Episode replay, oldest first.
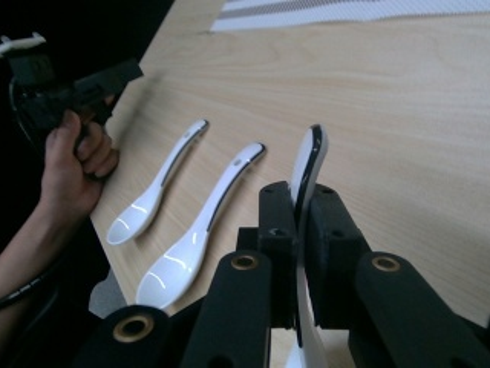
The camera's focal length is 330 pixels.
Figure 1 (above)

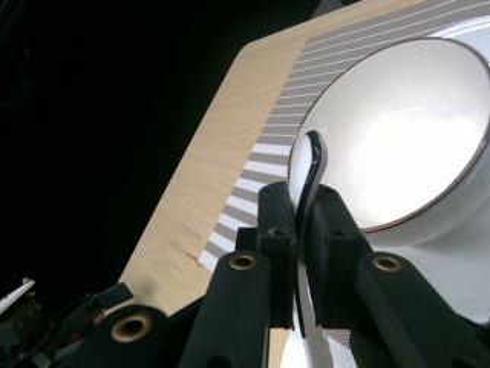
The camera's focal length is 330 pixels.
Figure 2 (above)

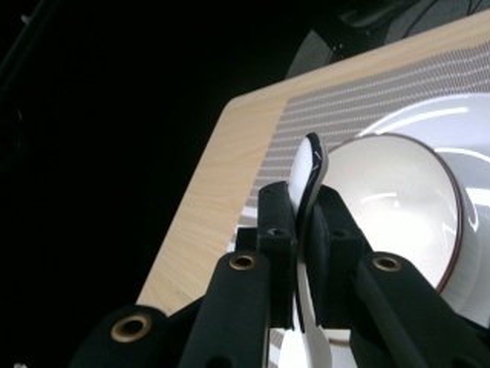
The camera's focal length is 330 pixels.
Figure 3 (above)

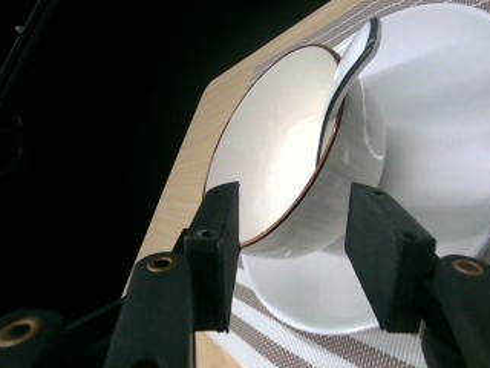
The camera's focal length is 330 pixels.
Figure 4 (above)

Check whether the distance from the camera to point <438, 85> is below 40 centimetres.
Yes

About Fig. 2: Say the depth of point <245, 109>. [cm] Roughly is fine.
46 centimetres

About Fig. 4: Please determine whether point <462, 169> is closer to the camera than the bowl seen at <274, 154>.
Yes

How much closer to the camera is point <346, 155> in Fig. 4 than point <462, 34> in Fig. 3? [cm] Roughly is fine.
13 centimetres

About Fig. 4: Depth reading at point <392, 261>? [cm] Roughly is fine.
7 centimetres

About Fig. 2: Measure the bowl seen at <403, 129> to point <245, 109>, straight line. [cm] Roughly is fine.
28 centimetres

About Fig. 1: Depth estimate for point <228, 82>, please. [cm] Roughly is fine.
30 centimetres

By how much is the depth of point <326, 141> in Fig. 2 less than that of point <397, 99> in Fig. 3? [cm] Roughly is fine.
6 centimetres

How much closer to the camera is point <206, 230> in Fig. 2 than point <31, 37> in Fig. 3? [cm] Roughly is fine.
48 centimetres

